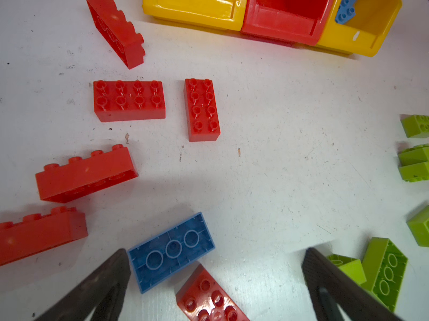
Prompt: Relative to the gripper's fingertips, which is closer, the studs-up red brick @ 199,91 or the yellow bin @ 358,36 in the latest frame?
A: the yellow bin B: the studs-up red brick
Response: B

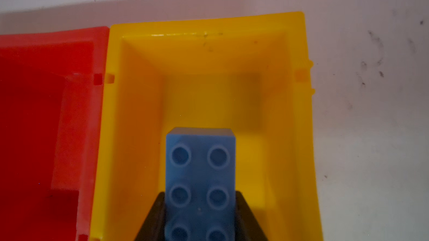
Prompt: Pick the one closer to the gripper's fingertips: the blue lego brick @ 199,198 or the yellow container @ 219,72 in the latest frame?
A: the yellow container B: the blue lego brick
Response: B

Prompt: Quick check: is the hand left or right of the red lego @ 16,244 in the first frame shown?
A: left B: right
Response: B

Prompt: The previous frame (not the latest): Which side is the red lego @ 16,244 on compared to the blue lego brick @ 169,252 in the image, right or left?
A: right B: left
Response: B

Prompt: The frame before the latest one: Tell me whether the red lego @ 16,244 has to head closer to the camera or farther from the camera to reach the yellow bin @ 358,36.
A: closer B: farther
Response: B

